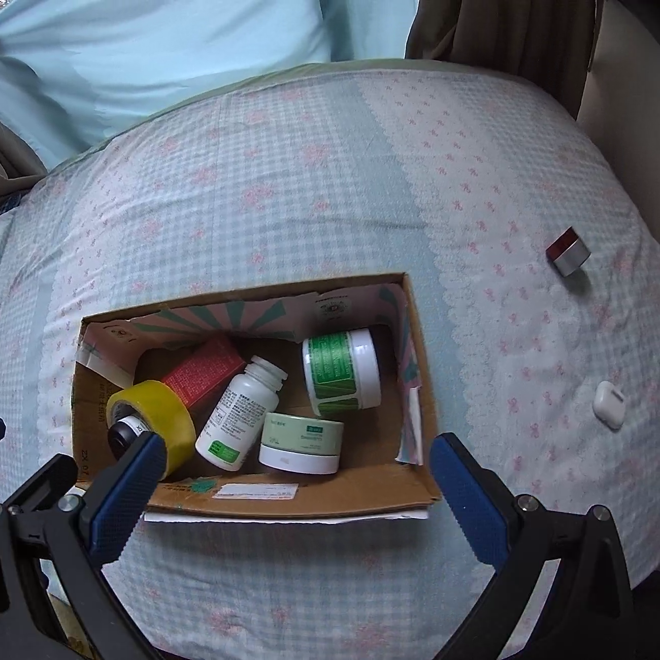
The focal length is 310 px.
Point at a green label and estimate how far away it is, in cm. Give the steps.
Pixel: (330, 351)
Edge pixels: (327, 335), (336, 396)
Span in pixels = √((336 − 327)² + (396 − 335)²) = 62 px
Actual span ≈ 5.0 cm
Distance from the camera = focal length × actual span ÷ span in pixels = 310 × 5.0 ÷ 62 = 25.0 cm
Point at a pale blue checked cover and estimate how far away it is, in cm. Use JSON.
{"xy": [446, 177], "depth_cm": 33.2}
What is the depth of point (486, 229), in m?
0.307
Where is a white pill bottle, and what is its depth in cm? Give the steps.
Pixel: (234, 425)
Edge pixels: (212, 463), (271, 363)
Span in pixels = √((271 − 212)² + (463 − 363)²) = 116 px
Actual span ≈ 10.6 cm
Distance from the camera = focal length × actual span ÷ span in pixels = 310 × 10.6 ÷ 116 = 28.3 cm
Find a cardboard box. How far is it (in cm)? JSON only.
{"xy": [124, 347], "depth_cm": 31.7}
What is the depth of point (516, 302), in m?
0.282
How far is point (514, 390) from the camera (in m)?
0.261
